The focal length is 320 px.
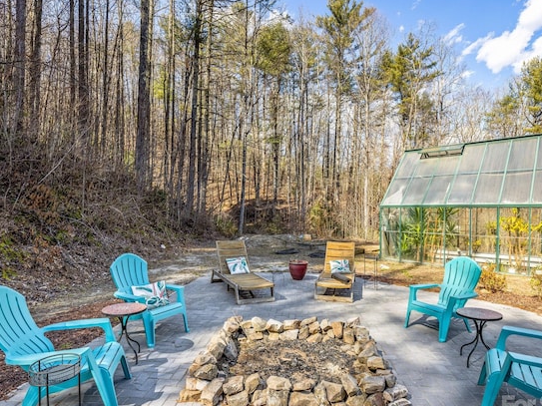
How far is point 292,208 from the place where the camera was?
20.3m

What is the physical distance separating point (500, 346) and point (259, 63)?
55.3 feet

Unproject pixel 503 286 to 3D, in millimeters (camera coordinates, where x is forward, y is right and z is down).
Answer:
(6344, 4768, 1718)

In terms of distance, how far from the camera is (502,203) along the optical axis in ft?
25.0

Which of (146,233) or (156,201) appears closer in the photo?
(146,233)

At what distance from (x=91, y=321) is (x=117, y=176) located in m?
8.90

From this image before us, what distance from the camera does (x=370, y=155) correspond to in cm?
1692

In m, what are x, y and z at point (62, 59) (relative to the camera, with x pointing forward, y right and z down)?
(10.67, -6.55, -4.51)

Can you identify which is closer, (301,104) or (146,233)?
(146,233)

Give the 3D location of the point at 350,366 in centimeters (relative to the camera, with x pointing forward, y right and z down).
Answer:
(326, 83, 170)

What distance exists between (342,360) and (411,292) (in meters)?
1.65

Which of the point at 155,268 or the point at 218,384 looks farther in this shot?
the point at 155,268

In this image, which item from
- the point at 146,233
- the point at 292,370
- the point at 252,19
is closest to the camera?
the point at 292,370

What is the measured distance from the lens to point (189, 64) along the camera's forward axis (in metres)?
14.2

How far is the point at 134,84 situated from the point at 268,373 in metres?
19.2

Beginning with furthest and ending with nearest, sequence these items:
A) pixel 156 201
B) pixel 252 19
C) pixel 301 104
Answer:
pixel 301 104
pixel 252 19
pixel 156 201

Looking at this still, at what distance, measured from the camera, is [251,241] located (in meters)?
14.4

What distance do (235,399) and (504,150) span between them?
9.68 metres

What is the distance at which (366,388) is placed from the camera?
2.68m

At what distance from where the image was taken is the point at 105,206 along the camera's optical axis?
962 cm

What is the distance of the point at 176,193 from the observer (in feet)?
49.1

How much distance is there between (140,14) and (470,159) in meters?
12.3

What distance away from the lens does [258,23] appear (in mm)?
15916
